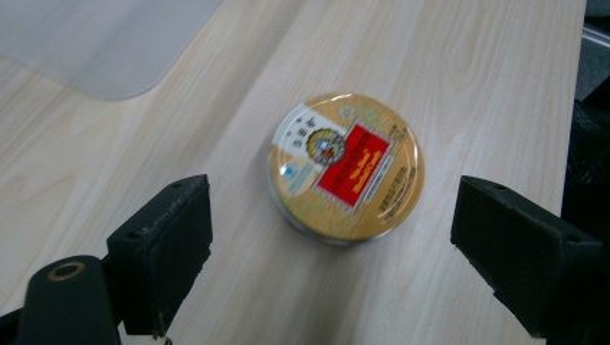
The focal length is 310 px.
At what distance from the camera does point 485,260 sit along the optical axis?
3.27 inches

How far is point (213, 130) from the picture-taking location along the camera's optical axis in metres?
0.166

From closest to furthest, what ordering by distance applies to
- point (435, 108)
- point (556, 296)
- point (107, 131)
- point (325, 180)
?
point (556, 296)
point (325, 180)
point (107, 131)
point (435, 108)

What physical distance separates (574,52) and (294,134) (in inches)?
7.97

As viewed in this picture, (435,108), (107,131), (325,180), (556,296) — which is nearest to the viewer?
(556,296)

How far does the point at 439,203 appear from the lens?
0.162m

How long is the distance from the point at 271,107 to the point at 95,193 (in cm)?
9.7

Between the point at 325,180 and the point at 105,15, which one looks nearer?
the point at 325,180

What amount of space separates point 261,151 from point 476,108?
0.423 ft

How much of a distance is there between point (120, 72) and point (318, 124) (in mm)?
118

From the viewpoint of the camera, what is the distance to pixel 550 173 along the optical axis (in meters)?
0.173

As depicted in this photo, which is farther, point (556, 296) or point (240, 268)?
point (240, 268)

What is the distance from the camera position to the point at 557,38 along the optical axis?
0.680ft

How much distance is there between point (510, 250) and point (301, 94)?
0.131m

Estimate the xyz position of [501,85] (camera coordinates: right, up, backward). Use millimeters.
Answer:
(120, 54, -190)

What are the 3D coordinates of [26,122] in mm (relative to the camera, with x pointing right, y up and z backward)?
(-143, 26, -159)

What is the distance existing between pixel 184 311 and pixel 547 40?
0.269m

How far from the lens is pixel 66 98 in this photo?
16.5 centimetres

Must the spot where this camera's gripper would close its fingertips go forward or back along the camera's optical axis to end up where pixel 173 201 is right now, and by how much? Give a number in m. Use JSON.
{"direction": "back", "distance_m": 0.036}

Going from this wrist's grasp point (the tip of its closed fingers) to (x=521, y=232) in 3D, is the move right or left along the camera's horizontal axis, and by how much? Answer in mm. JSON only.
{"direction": "right", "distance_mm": 40}

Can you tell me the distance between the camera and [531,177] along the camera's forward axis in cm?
17.1

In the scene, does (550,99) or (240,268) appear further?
(550,99)

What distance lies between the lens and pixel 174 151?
160 millimetres

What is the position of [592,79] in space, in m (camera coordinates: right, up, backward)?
(1.001, 0.325, -1.083)

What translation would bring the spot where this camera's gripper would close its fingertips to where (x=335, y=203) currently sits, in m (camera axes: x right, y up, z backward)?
(0.003, -0.006, -0.020)

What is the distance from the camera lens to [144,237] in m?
0.064

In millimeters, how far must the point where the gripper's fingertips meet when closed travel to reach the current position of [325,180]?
23
